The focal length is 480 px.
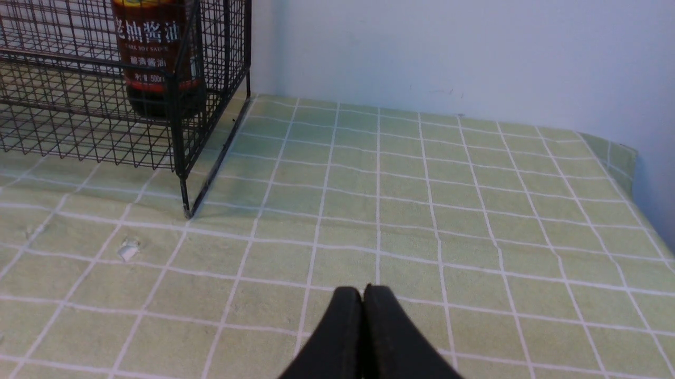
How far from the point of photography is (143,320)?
307mm

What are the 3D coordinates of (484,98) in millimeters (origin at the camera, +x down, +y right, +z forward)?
(-123, 168, 589)

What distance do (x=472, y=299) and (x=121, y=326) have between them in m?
0.238

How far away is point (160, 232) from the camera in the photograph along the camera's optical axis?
379 millimetres

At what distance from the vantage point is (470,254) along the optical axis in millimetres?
392

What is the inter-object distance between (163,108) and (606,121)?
0.513 metres

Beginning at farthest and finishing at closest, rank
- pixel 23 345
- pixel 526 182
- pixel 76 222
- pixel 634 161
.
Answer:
pixel 634 161
pixel 526 182
pixel 76 222
pixel 23 345

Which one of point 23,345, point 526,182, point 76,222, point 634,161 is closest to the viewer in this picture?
point 23,345

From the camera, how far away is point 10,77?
539mm

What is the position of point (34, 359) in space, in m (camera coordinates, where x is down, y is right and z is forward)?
(0.093, -0.181, 0.276)

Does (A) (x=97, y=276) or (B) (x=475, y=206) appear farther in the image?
(B) (x=475, y=206)

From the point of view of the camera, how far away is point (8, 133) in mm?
466

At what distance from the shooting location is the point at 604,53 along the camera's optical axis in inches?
21.55

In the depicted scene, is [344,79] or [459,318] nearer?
[459,318]

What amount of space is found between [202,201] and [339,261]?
5.44 inches

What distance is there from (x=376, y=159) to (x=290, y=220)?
0.140 metres

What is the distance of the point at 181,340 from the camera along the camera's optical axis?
296mm

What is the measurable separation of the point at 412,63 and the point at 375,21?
6.6 cm

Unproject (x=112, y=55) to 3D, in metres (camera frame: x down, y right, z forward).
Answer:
(-0.168, -0.276, 0.565)

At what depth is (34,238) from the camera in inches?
14.13

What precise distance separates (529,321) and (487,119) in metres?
0.332

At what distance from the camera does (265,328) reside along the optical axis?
310mm
